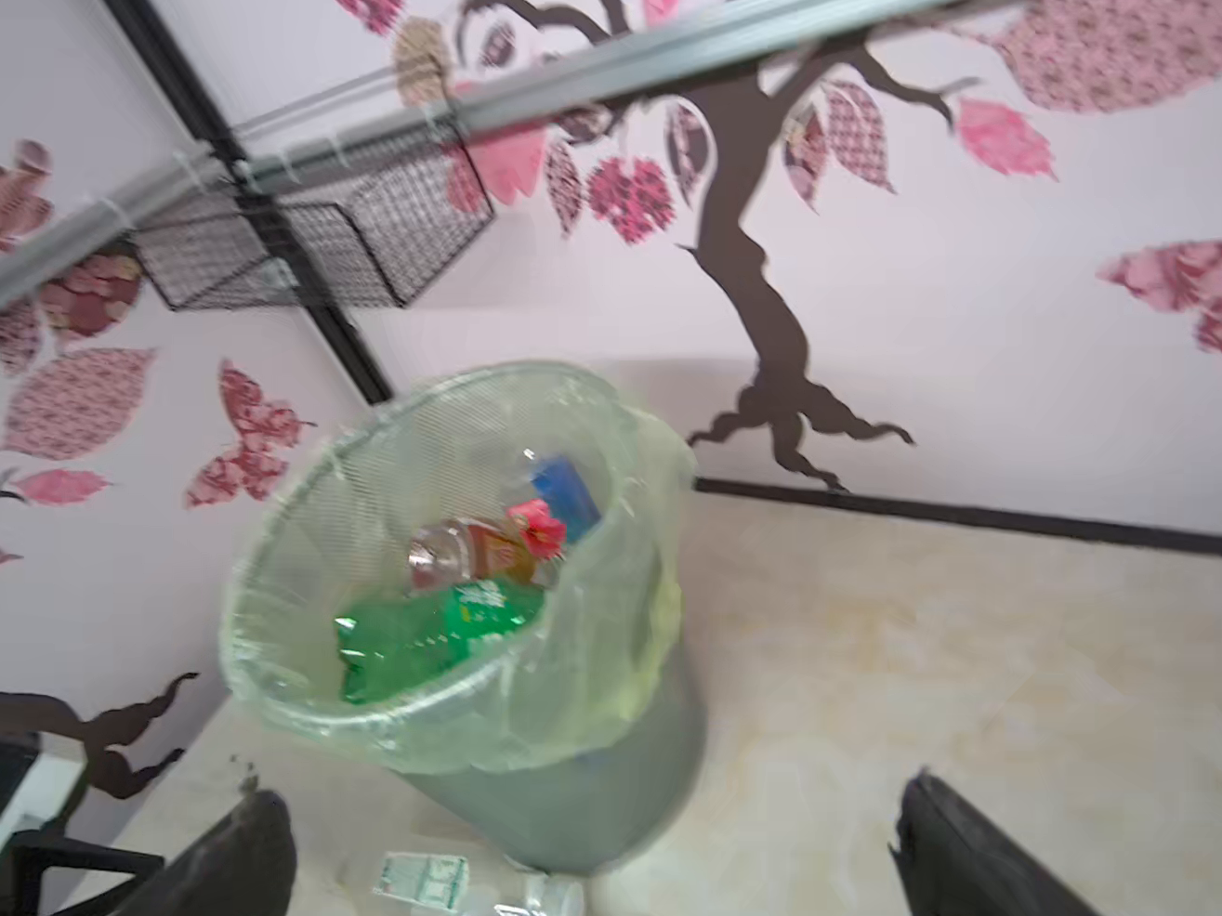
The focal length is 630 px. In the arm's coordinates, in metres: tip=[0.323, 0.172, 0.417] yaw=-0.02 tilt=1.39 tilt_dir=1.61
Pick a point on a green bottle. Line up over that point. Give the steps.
Green bottle: pixel (405, 639)
Where the gripper would land: below the picture
Offset right in the picture: about -0.167 m
Offset up in the picture: about 0.189 m
Picture right, in the arm's axes = (cos(yaw), sin(yaw)) = (cos(-0.02), sin(-0.02)) = (1.000, -0.020)
Picture up, in the arm's axes = (-sin(yaw), cos(yaw)) = (0.020, 1.000)
Move = offset right * picture right + offset up * picture up = -0.167 * (1.000, -0.020) + 0.189 * (0.020, 1.000) = (-0.163, 0.192) m
New position = tip + move = (0.323, 0.172) + (-0.163, 0.192) = (0.160, 0.364) m
Length of the move = sqrt((-0.163)^2 + 0.192^2) = 0.252 m
Lined up to begin with (within 0.02 m)? 0.252 >= 0.02, so no
